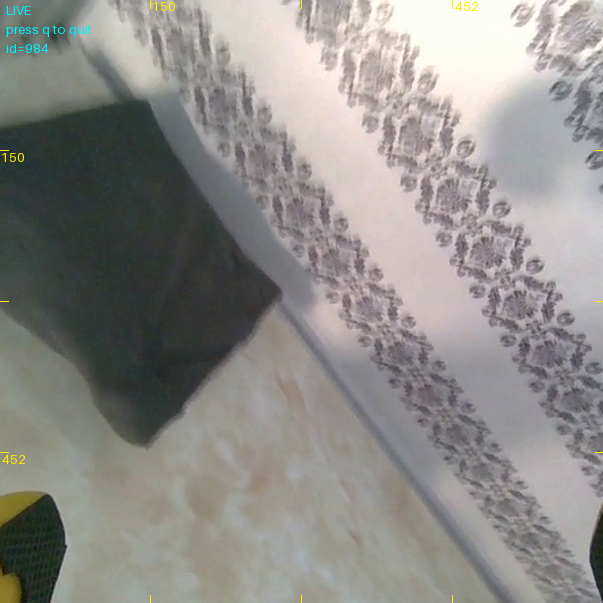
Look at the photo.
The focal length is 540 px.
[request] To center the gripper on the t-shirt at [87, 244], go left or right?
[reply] left
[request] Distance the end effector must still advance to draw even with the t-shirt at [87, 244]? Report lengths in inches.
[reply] 10.1 inches
